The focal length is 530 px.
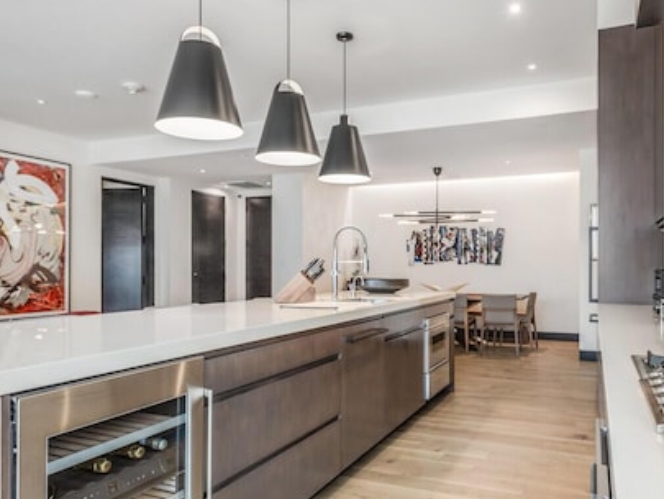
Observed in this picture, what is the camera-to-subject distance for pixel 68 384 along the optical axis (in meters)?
1.32

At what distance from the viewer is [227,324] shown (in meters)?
2.06

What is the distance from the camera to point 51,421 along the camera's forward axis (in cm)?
127

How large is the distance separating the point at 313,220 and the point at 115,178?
280cm

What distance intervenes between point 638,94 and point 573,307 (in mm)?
5438

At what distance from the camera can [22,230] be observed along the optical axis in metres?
6.27

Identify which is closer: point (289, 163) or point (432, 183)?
point (289, 163)

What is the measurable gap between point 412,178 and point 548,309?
9.38 ft

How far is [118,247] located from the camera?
317 inches

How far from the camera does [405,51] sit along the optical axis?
3922 mm

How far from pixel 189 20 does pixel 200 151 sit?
9.09ft

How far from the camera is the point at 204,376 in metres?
1.72

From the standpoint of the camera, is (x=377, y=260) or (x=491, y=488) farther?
(x=377, y=260)

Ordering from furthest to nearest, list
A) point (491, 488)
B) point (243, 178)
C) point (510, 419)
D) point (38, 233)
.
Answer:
point (243, 178) → point (38, 233) → point (510, 419) → point (491, 488)

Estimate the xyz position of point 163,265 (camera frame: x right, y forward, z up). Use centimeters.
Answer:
(-248, 828, -24)

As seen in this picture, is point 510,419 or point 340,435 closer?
point 340,435

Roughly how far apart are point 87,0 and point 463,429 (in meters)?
3.57

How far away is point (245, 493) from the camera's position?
1.92 metres

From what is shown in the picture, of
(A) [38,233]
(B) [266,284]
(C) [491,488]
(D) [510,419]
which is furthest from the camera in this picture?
(B) [266,284]

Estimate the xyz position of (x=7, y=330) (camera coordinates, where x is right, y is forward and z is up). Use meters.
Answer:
(-1.06, 1.88, -0.27)

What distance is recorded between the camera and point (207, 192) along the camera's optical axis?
9455 mm

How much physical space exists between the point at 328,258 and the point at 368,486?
5482 mm

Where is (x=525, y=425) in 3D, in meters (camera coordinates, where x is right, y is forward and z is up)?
(1.34, 3.54, -1.22)
